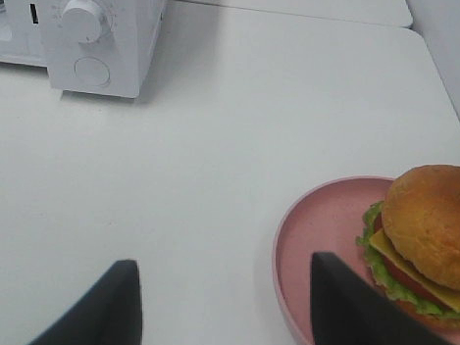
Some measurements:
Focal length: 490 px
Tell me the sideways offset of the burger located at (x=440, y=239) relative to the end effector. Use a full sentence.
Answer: Measured left/right from the fingertips, the burger located at (x=440, y=239) sits 15.8 cm right.
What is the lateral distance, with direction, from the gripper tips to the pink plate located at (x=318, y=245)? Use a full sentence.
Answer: The left/right displacement of the pink plate located at (x=318, y=245) relative to the tool tip is 8.9 cm right.
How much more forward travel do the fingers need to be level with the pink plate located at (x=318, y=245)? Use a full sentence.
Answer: The forward offset of the pink plate located at (x=318, y=245) from the gripper's fingertips along the gripper's pointing direction is 26.3 cm.
